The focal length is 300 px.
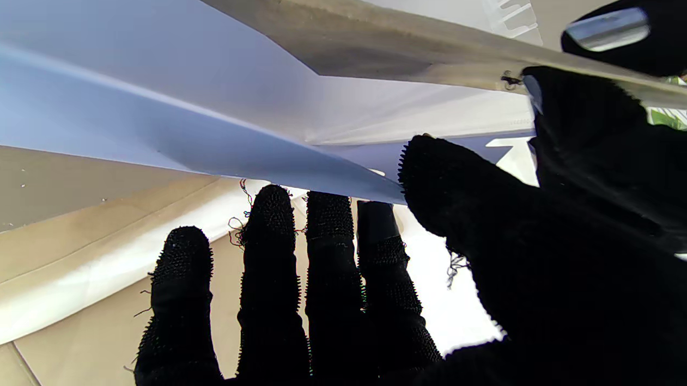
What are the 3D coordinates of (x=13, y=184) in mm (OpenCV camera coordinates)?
(-295, -8, 255)

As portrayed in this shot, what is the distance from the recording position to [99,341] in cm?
36.0

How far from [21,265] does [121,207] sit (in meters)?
0.130

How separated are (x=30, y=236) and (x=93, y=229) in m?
0.065

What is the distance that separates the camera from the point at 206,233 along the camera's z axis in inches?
16.17

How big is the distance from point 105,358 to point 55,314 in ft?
0.284

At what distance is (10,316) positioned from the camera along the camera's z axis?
1.108 feet

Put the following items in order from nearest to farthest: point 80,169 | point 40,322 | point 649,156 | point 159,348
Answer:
point 649,156
point 159,348
point 80,169
point 40,322

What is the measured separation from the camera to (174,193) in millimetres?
420

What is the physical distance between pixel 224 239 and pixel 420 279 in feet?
0.909

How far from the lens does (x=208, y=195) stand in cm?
42.6

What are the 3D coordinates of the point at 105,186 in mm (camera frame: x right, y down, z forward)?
(-261, -7, 319)

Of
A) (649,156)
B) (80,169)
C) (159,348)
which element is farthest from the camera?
(80,169)

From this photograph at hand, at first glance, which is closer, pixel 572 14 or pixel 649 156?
pixel 649 156

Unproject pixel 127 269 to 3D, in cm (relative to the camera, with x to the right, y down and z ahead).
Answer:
(-28.9, 10.2, 38.9)

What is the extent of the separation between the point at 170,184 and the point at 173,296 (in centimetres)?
35.5

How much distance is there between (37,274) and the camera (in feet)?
1.191

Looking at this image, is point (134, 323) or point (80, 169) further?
point (134, 323)

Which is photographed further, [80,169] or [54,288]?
[54,288]

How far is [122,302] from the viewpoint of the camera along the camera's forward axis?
379 millimetres

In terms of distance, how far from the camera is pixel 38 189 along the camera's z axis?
10.90 inches

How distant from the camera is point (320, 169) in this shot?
0.119m

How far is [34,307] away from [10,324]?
27 mm
